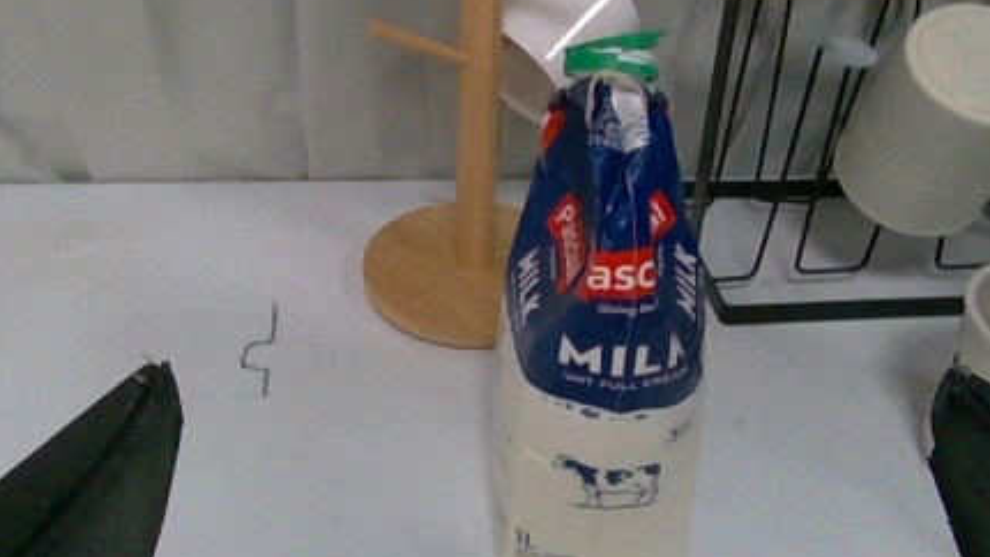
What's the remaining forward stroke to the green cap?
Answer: 19.6 centimetres
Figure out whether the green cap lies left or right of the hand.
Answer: Right
